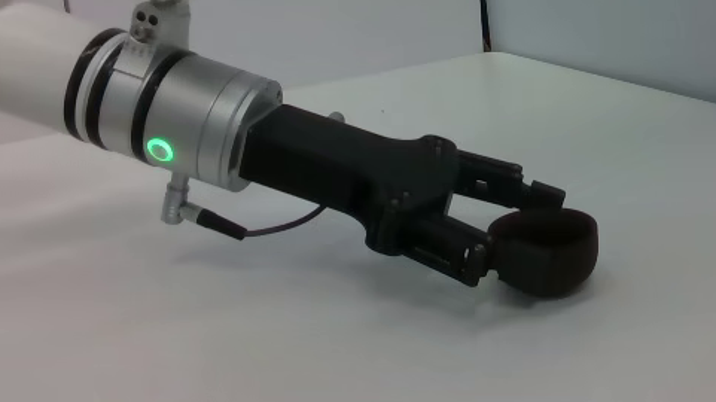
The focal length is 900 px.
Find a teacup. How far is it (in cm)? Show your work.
Location: (547, 253)
Edges: (490, 253), (597, 253)
Apparent span = 597 - 490 = 107 px
Physical span ≈ 5.0 cm
Distance from the camera = focal length × physical span / apparent span = 900 × 5.0 / 107 = 42.1 cm
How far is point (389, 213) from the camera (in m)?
0.389
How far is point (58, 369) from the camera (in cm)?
38.3
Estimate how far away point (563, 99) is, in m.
0.761
